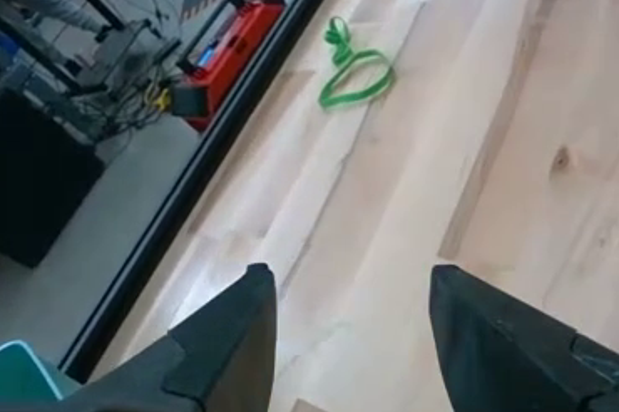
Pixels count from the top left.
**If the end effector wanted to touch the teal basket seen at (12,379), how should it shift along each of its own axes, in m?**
The fingertips need to go 0.192 metres to the left, 0.167 metres down and 0.177 metres forward.

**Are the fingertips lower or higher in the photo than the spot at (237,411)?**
In the photo, the fingertips appear higher than the spot at (237,411).

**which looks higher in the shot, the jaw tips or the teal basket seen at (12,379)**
The jaw tips are higher in the shot.

